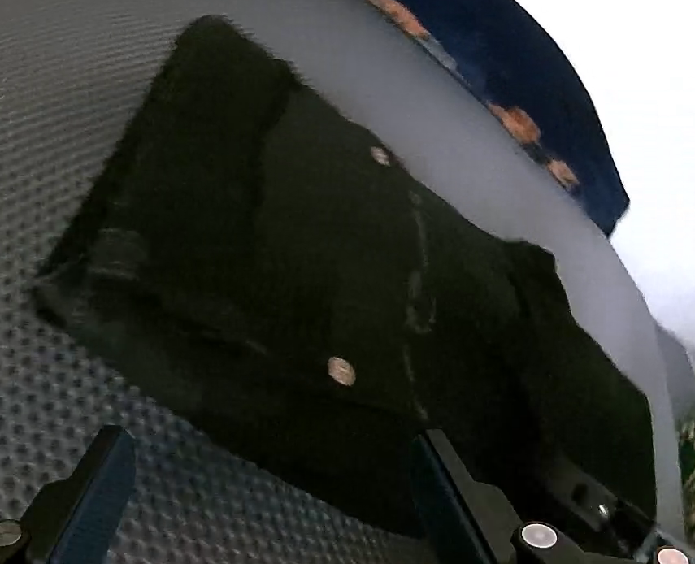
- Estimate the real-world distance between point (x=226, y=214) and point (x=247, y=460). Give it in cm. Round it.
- 9 centimetres.
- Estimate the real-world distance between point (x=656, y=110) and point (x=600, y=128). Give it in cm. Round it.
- 12 centimetres.
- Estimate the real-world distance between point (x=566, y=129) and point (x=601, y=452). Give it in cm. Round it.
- 40 centimetres.
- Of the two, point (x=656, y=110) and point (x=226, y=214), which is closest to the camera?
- Point (x=226, y=214).
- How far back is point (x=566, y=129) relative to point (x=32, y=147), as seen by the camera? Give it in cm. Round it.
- 41 centimetres.
